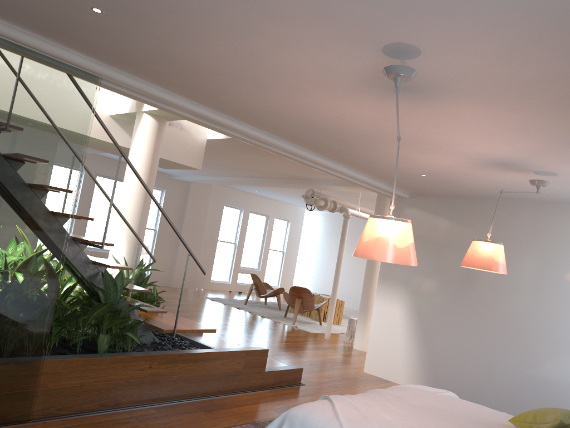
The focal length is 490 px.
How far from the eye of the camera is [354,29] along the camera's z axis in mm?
2152

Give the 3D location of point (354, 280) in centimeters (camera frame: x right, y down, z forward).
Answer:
(208, 198, 1485)

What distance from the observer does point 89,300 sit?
163 inches

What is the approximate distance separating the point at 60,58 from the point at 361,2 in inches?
79.4

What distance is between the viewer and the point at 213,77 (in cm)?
311

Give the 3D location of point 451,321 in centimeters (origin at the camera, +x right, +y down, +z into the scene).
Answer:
(193, 125, 571)

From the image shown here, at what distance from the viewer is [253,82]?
10.1ft

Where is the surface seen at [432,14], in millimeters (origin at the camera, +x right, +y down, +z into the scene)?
(572, -773, 1918)

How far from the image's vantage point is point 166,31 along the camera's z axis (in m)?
2.52

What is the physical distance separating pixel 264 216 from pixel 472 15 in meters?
12.9

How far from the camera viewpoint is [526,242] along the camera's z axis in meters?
5.32

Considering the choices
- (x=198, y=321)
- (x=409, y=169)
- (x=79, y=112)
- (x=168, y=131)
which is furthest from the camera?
(x=198, y=321)

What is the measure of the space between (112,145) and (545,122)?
15.8 feet

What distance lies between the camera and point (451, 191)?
5695 mm

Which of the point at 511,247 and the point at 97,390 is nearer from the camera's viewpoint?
the point at 97,390

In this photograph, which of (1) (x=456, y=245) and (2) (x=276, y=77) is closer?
(2) (x=276, y=77)

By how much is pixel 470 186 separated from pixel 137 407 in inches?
150

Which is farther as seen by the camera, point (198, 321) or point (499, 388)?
point (198, 321)

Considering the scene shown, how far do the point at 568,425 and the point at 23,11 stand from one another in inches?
141

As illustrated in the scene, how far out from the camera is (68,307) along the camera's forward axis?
3.58m

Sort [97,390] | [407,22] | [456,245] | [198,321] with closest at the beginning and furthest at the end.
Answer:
[407,22] → [97,390] → [456,245] → [198,321]

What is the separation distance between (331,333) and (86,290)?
5.88 meters

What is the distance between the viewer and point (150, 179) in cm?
536
